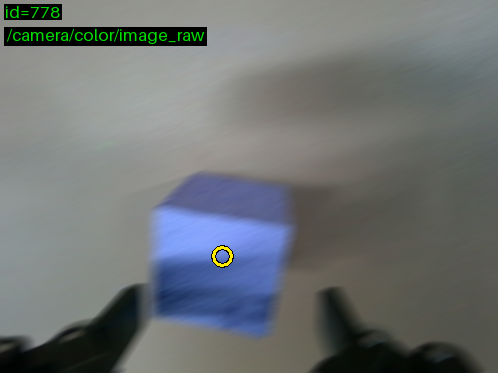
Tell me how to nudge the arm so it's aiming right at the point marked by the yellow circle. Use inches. left by 0.1, up by 1.4
